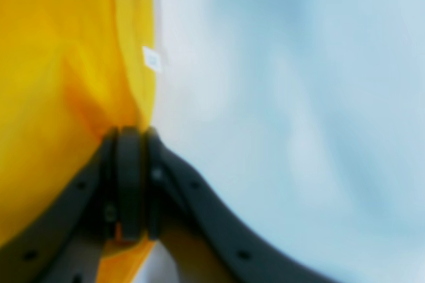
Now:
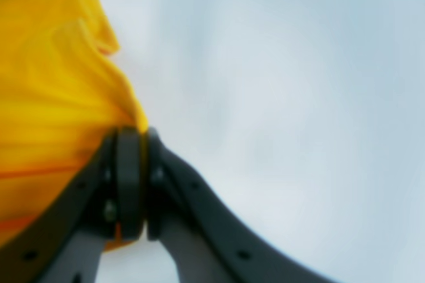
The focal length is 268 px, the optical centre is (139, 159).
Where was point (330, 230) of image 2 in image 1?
out of view
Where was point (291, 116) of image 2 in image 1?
out of view
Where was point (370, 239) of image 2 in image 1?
out of view
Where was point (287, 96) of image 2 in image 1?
out of view
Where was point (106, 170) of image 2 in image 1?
on the gripper
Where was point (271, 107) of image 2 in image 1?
out of view
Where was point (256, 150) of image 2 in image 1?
out of view
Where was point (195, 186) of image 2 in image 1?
on the gripper
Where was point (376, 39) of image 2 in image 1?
out of view
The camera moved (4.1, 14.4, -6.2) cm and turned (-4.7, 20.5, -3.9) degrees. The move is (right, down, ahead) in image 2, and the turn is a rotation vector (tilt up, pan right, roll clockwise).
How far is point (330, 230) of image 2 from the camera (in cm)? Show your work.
Same point in image 1: out of view, so can't triangulate
Estimated depth ~ 19.4 cm
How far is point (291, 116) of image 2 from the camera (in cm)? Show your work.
Same point in image 1: out of view, so can't triangulate
Estimated depth ~ 20.0 cm
